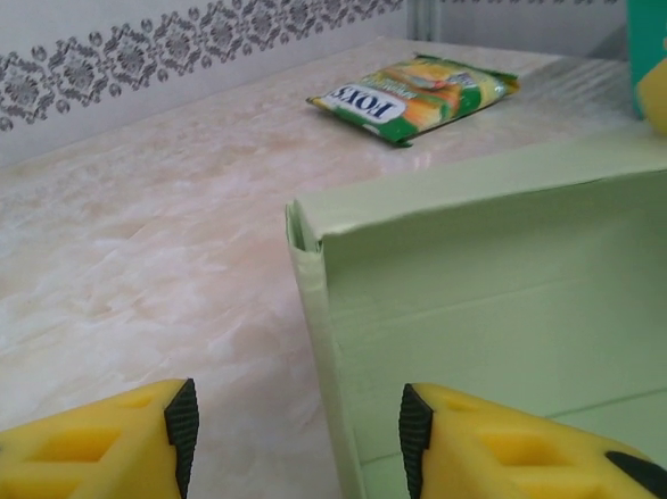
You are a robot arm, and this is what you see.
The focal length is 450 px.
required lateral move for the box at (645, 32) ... right
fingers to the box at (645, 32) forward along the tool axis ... 27.0cm
